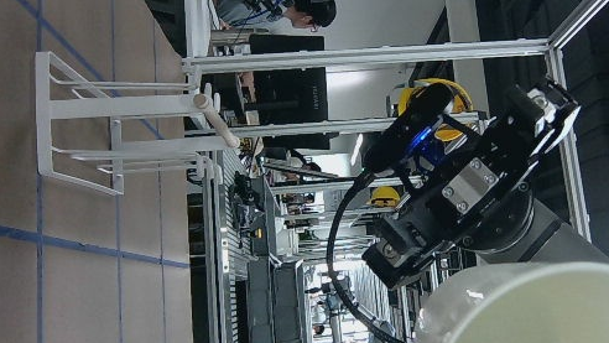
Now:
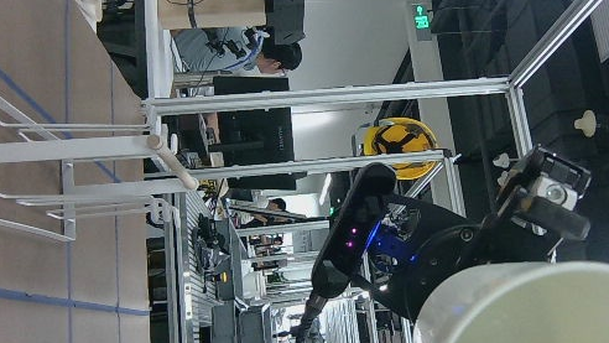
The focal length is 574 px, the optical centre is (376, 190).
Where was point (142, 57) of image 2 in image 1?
[181, 15]
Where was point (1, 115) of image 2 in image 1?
[56, 73]
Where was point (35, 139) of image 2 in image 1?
[86, 96]
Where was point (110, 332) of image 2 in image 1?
[155, 282]
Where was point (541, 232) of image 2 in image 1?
moved
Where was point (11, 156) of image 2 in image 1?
[65, 113]
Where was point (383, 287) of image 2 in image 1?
moved
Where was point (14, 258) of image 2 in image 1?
[69, 210]
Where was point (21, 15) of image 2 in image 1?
out of view
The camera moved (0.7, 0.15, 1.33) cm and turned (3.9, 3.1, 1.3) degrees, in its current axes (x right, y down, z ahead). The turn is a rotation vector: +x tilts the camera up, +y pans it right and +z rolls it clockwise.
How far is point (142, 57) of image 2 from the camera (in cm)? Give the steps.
Same point in image 1: (181, 15)
Lens distortion: small
Corrected for the turn = (181, 15) rotated by (-3.9, -3.1, -1.3) degrees = (146, 59)
Disparity in x = 146 − 142 = 4 px, too small to triangulate
Estimated depth ≈ 200.0 cm
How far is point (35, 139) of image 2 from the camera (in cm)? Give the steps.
Same point in image 1: (86, 96)
Lens distortion: small
Corrected for the turn = (86, 96) rotated by (-3.9, -3.1, -1.3) degrees = (47, 141)
Disparity in x = 47 − 35 = 12 px
Pixels from centre = 47 − 376 = -329 px
Depth = (focal length × move right − pixels from centre × move ahead) ÷ disparity = (574 × 0.7 − (-329) × 1.33) ÷ 12 = (401.8 − (-437.57)) ÷ 12 = 839.37 ÷ 12 = 69.9 cm
